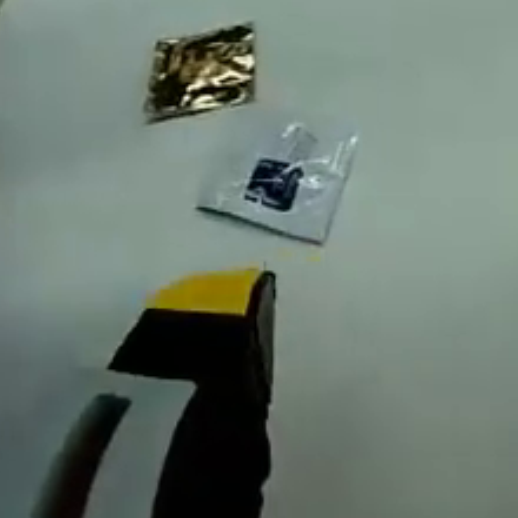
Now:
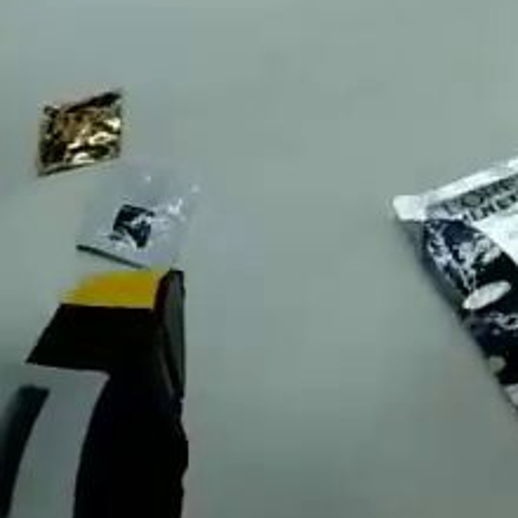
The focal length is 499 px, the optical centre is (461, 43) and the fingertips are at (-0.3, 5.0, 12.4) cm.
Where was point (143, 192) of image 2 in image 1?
[286, 144]
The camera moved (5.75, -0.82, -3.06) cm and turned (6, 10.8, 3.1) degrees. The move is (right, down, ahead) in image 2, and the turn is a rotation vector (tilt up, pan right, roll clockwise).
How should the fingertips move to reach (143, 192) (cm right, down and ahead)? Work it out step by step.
Same point in image 1: (286, 144)
Lens distortion: too large to triangulate
Depth ≈ 22.7 cm
Right of the camera ≈ -17.6 cm
Down from the camera ≈ 8.2 cm
From the fingertips = (right, down, depth) − fingertips = (-17.6, 8.2, 22.7) − (-0.3, 5.0, 12.4) = (-17.3, 3.2, 10.3) cm
Between the fingers? no
